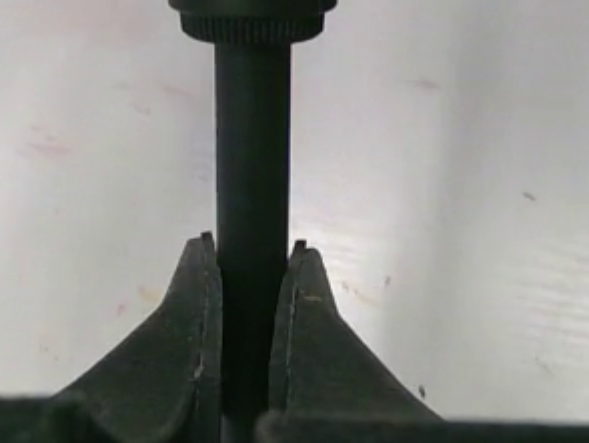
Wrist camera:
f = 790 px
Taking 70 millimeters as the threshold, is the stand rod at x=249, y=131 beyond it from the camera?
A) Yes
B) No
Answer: A
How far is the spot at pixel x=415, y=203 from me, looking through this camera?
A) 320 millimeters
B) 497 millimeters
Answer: A
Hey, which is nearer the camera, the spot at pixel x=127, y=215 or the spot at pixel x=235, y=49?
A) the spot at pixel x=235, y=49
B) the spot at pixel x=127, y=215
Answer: A
